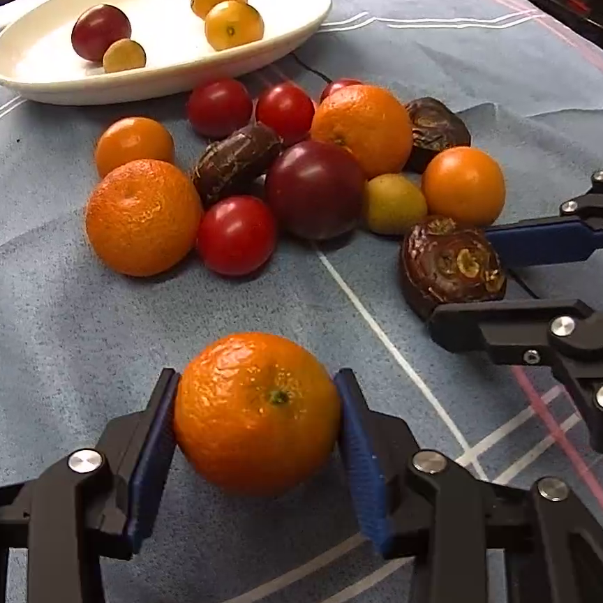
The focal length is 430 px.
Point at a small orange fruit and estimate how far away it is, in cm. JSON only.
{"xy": [255, 421], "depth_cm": 9.2}
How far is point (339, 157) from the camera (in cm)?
15.3
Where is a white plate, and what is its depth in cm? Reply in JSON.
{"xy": [31, 56], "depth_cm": 26.1}
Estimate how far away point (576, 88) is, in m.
0.262
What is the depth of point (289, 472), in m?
0.092
